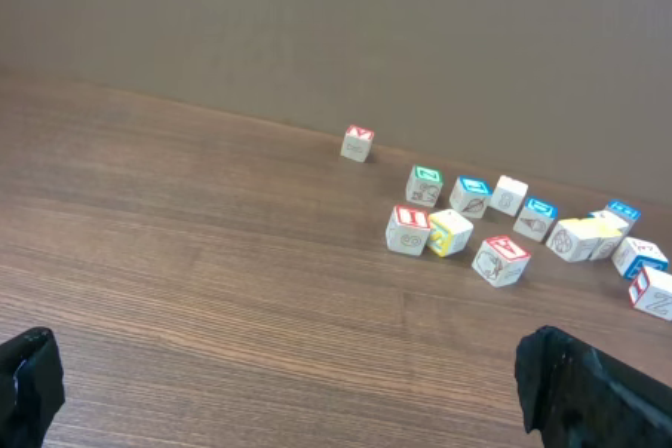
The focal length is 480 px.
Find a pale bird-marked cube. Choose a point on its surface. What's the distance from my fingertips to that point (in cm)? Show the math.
Where the fingertips would meet: pixel (294, 353), depth ≈ 9.5 cm
Pale bird-marked cube: pixel (657, 287), depth ≈ 40.9 cm
Ahead = object depth - fingertip depth = 40.9 - 9.5 = 31.4 cm
Right of the fingertips ≈ 30.9 cm
Down from the fingertips ≈ 5.6 cm
Distance = sqrt(ahead^2 + right^2 + down^2) = sqrt(31.4^2 + 30.9^2 + 5.6^2) = 44.4 cm
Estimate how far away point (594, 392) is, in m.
0.075
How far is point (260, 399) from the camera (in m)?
0.279
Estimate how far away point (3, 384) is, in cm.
7.6
